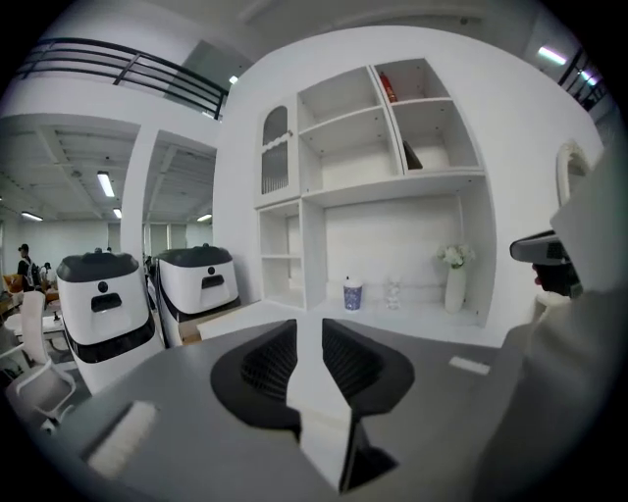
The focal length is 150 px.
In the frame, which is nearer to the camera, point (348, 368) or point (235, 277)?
point (348, 368)

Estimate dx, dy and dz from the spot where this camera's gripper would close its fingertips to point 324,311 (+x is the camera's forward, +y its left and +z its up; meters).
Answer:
(0.524, -0.059, -0.235)

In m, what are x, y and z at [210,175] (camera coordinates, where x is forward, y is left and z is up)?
(2.465, 1.983, 1.463)

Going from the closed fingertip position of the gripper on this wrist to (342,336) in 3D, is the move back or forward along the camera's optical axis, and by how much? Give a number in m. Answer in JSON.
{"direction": "back", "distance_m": 0.031}

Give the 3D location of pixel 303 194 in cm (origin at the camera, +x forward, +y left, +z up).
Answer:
(61.3, 2.5, 22.9)

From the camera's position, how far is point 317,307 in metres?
0.679

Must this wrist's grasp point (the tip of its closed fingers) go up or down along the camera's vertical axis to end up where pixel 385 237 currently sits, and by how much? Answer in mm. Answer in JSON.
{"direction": "up", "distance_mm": 103}

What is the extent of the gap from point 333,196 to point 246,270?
0.993 meters

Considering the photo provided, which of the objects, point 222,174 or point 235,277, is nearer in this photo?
point 235,277

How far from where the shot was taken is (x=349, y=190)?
21.61 inches

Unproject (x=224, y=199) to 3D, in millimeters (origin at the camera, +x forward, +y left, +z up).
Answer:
(1419, 914, 519)

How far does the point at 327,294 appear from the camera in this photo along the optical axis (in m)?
0.820

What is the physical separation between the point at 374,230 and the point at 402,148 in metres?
0.400

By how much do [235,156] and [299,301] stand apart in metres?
1.544

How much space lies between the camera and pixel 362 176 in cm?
71.6

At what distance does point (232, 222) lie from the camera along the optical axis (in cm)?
133.5

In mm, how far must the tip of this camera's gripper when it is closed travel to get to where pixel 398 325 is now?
507

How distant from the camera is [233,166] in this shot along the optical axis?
1.322m

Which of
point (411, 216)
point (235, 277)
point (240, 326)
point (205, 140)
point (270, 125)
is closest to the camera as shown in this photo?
point (240, 326)

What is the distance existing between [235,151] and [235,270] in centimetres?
124.7

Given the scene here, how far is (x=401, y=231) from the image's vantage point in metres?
0.642

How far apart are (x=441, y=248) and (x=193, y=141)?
8.174 feet

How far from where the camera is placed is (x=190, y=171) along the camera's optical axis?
215.2 centimetres

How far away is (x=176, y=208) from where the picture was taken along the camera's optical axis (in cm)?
374.9

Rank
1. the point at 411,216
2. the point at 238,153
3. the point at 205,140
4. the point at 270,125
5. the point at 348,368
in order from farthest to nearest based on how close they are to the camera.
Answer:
the point at 205,140 > the point at 238,153 > the point at 270,125 > the point at 411,216 > the point at 348,368

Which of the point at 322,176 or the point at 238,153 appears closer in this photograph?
the point at 322,176

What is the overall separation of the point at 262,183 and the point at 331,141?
0.424 metres
